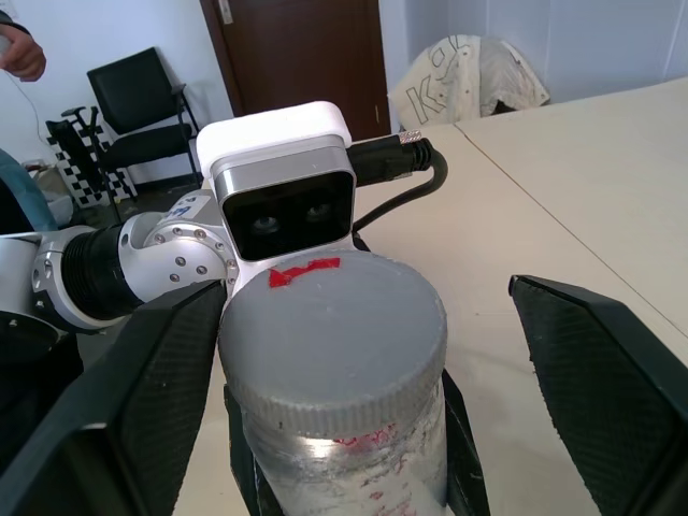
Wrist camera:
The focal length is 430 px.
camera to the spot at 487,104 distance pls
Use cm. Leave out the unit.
109.9

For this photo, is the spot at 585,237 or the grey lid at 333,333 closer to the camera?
grey lid at 333,333

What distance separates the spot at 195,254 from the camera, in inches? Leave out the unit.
8.5

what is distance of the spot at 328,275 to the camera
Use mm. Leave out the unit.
96

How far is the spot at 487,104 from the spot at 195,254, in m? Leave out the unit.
1.075

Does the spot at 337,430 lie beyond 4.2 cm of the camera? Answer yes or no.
Yes.

